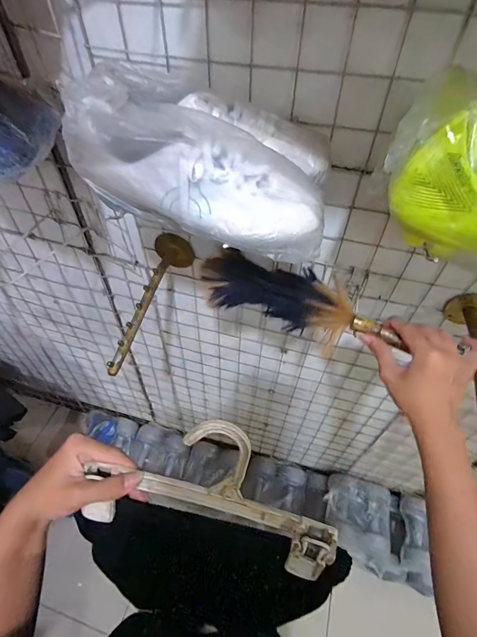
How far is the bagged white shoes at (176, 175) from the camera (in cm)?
34.8
